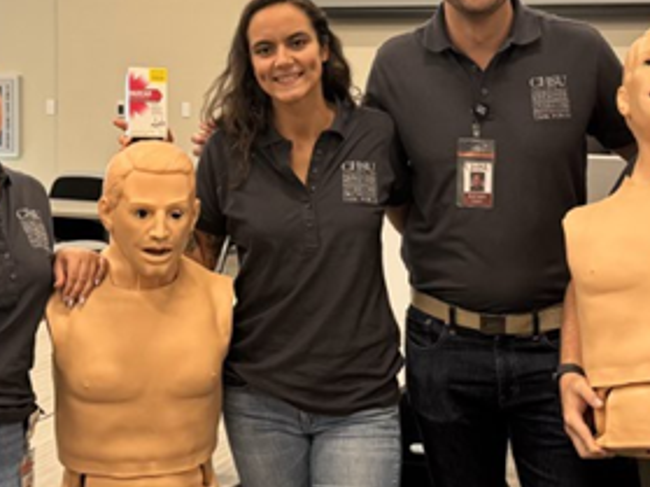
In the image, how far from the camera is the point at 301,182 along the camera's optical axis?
2.07 metres

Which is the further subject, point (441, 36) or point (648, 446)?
point (441, 36)

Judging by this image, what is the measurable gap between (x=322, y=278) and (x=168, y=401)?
0.37m

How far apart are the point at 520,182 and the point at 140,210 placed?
0.70m

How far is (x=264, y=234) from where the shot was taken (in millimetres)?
2051

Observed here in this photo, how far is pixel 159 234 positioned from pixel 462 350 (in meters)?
0.60

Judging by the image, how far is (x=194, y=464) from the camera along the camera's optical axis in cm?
218

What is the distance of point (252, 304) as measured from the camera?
211cm

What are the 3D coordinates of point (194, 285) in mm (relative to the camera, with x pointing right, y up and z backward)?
(-251, -81, -2154)

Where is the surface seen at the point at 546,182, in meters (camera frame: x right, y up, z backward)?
(0.40, 0.11, -2.09)

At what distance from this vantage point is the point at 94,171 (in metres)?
8.44

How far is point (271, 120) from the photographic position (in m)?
2.14

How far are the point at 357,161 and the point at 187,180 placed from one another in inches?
12.6

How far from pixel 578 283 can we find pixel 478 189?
269mm

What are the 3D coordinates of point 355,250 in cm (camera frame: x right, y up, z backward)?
(5, -1, -206)

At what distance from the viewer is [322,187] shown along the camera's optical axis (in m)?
2.07

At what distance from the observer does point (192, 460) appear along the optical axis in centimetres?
217

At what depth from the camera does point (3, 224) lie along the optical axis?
1.92 m

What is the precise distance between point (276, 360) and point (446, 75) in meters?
0.63

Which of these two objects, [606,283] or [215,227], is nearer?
[606,283]
